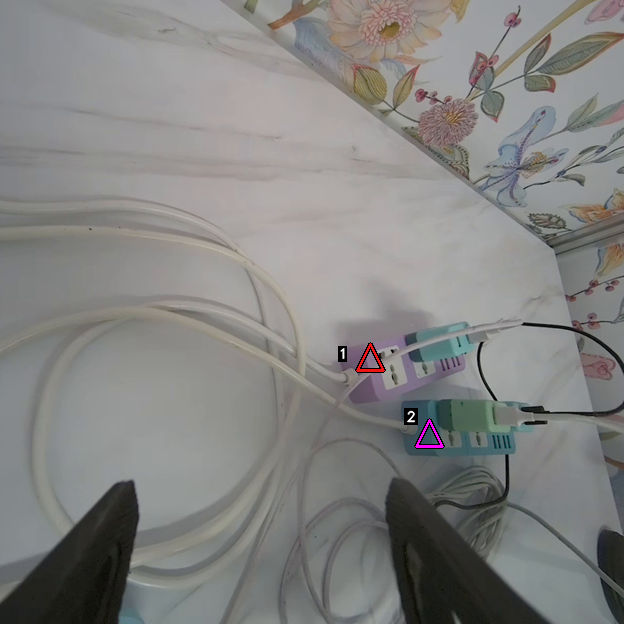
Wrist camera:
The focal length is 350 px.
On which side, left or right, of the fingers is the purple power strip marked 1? Right.
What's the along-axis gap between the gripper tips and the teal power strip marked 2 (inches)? 7.0 inches.
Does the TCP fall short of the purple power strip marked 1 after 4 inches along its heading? Yes.
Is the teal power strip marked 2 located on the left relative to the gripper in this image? No.
